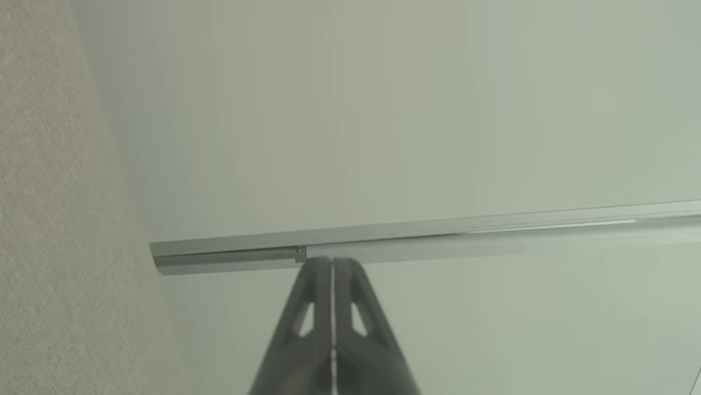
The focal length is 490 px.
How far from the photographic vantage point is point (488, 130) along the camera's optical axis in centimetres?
69.6

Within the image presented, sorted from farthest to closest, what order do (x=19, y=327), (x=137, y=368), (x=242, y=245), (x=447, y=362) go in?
1. (x=447, y=362)
2. (x=242, y=245)
3. (x=137, y=368)
4. (x=19, y=327)

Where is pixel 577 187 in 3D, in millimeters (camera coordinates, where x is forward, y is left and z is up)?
(744, -341, 13)

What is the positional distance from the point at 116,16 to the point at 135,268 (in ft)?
1.18

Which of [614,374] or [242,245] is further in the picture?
[614,374]

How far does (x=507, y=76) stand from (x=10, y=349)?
0.62 m

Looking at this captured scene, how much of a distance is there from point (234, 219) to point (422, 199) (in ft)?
0.92

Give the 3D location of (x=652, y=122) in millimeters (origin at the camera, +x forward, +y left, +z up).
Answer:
(697, -423, 104)

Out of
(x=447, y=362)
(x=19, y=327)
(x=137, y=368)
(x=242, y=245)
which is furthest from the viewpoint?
(x=447, y=362)

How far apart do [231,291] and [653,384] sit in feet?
2.74

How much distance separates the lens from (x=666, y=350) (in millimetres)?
899

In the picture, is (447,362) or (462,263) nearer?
(462,263)

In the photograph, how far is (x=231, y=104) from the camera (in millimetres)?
642

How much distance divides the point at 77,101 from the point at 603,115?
64.8 cm

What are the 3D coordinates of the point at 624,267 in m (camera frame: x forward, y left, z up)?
(0.811, -0.456, -0.116)

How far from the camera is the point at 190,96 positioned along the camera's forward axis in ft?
2.07

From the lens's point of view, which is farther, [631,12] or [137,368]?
[631,12]

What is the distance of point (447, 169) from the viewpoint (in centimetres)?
72.0

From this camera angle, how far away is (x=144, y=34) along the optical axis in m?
0.59

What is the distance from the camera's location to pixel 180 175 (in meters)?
0.68

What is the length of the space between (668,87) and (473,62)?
0.28m

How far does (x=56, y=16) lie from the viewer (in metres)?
0.31

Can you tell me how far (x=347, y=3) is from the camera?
1.978 ft
